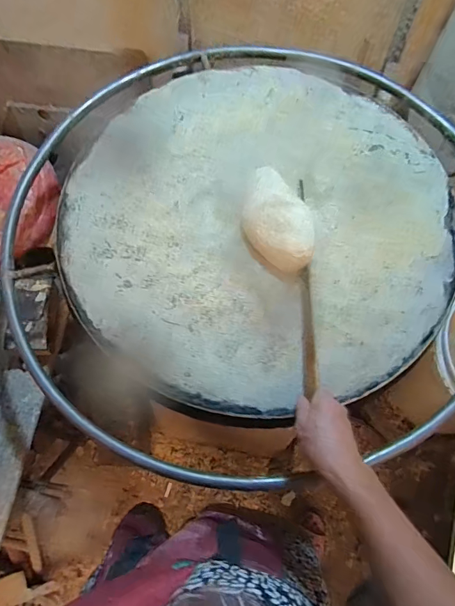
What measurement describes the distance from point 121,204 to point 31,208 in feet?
0.987

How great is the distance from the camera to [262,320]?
1.942ft

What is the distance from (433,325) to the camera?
0.589 m

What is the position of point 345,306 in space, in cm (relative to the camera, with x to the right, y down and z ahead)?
(17.6, 0.8, 60.3)

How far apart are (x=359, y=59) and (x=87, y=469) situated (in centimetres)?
135.4

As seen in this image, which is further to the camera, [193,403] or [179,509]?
[179,509]

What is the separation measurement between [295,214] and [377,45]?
560 mm

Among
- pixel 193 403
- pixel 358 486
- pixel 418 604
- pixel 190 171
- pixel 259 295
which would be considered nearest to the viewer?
pixel 418 604

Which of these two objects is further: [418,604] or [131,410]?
[131,410]

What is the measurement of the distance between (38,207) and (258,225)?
1.700 ft

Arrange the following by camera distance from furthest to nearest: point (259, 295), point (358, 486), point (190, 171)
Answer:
point (190, 171)
point (259, 295)
point (358, 486)

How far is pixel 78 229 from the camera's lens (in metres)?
0.653

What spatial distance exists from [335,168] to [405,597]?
1.992ft

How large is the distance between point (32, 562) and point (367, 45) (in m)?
1.583

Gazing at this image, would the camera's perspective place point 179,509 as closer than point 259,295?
No

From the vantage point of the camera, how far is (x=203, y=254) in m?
0.633

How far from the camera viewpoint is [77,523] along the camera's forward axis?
1.225m

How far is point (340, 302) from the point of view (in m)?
0.604

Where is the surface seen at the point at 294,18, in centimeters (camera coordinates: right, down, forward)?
(14.0, -58.9, 89.7)

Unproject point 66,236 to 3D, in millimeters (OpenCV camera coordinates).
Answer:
(-254, -103, 649)

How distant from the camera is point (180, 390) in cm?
55.3

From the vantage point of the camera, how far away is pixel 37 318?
768mm

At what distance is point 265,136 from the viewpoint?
2.354 ft
